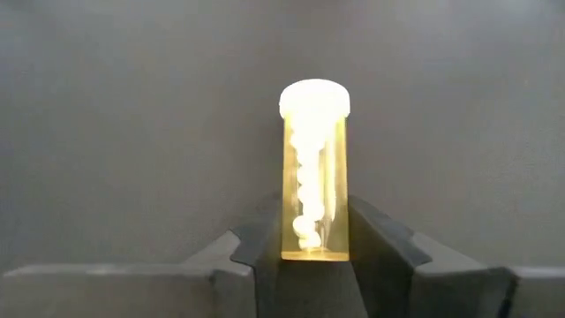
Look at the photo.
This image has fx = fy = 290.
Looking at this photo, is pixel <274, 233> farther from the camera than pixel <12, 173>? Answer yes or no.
no
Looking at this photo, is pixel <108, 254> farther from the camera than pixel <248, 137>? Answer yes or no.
no
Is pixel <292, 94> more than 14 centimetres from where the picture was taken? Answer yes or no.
no
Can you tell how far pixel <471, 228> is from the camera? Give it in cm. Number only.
11.6
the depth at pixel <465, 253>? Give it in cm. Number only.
11.2
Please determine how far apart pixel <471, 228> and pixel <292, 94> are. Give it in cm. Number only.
9.1
